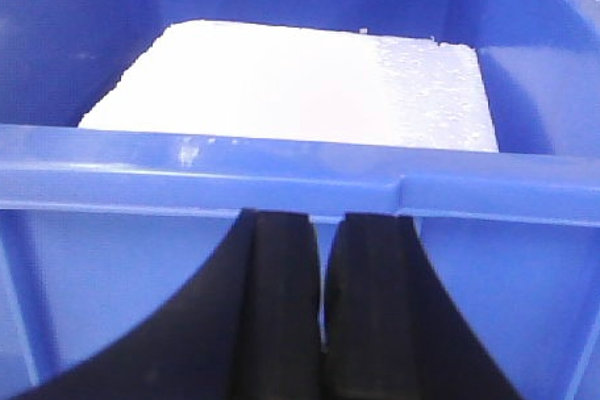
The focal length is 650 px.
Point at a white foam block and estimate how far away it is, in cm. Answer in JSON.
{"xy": [213, 76], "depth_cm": 44.3}
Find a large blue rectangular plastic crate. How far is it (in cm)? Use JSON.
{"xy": [48, 232], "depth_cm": 21.3}
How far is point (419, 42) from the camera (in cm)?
52.5
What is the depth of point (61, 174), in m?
0.18
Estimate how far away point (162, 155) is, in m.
0.19
